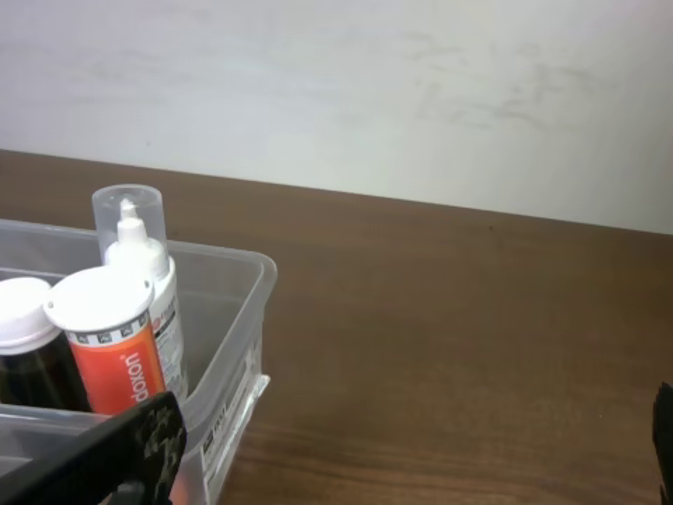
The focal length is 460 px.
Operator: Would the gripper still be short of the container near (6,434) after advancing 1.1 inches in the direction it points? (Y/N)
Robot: Y
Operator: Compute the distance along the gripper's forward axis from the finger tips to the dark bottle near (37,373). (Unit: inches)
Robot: 3.1
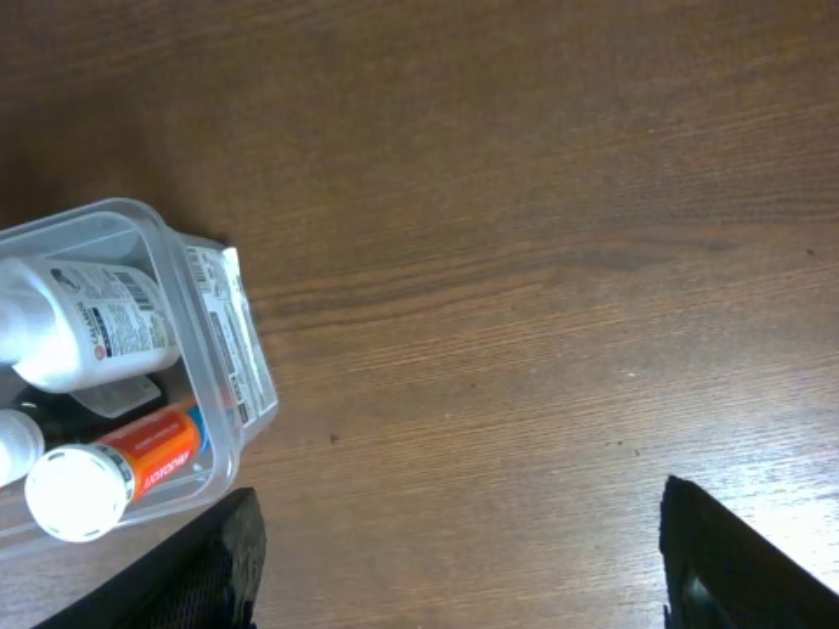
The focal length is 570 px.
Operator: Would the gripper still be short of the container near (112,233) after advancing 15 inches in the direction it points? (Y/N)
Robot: N
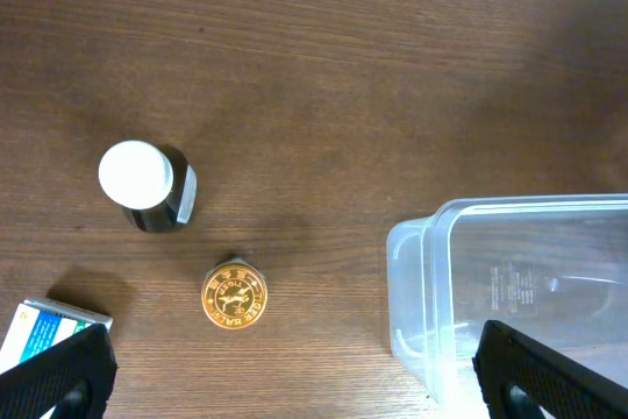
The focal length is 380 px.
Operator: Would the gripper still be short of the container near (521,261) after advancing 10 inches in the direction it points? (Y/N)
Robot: N
